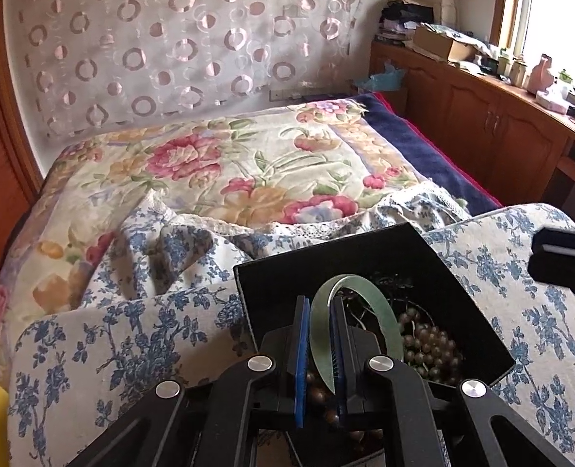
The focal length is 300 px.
1. Please give distance of the point at (383, 51) from the point at (553, 246). [inches] No need to be exact.
about 83 inches
2. Please give distance of the point at (437, 141) from the point at (125, 391). [inches] No need to be exact.
about 70 inches
3. Please give distance of the point at (116, 258) from the point at (480, 386). [inches] No need to be exact.
about 27 inches
4. Give the depth of the point at (116, 258) relative to the camera. [inches] No need to be exact.
about 23 inches
5. The point at (553, 246) and the point at (551, 382): which is further from the camera?
the point at (551, 382)
6. Give the depth of the point at (383, 51) relative to the camera. [inches] No need to be exact.
about 67 inches
